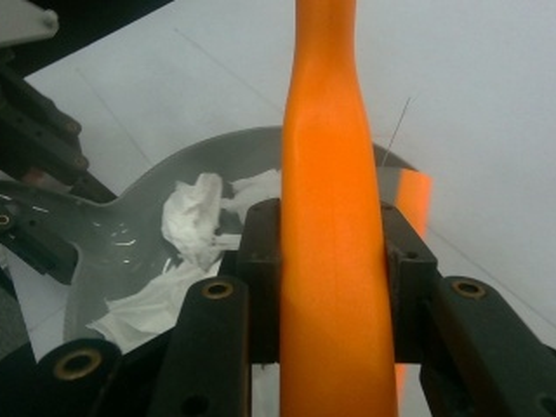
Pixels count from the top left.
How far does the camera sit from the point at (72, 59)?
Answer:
0.355 meters
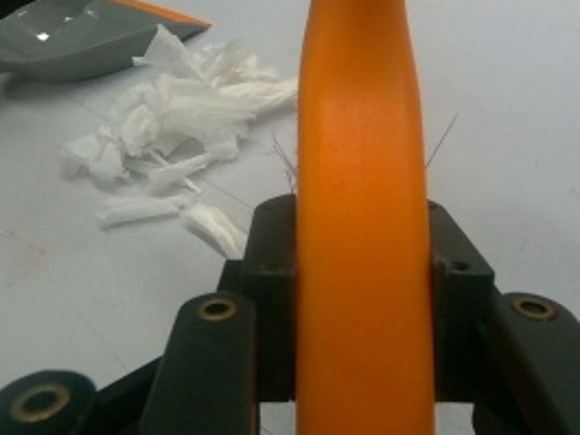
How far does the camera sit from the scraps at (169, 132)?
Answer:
0.274 meters
